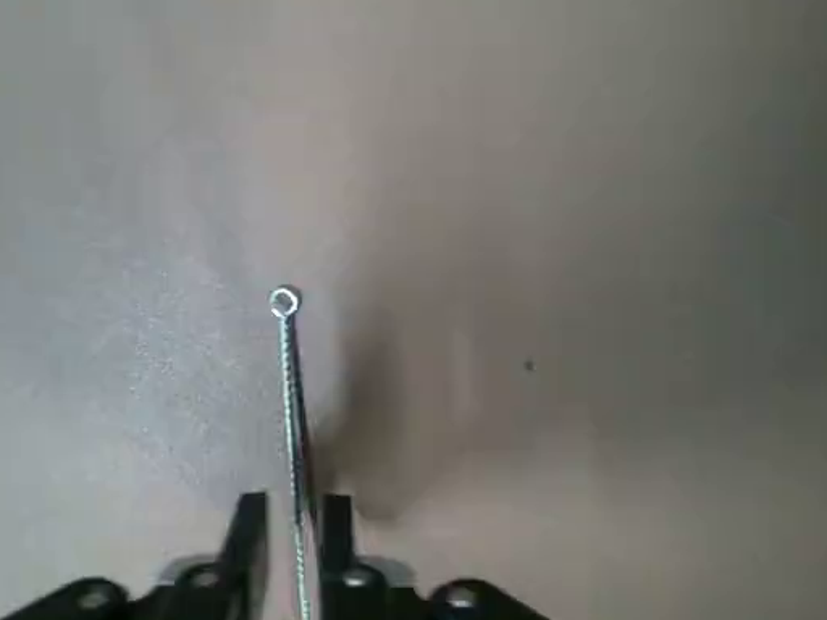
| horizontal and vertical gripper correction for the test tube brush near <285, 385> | Left 0.3 cm / up 3.5 cm |
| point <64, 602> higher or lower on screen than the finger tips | Lower |
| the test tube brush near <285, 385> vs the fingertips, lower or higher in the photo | Higher |
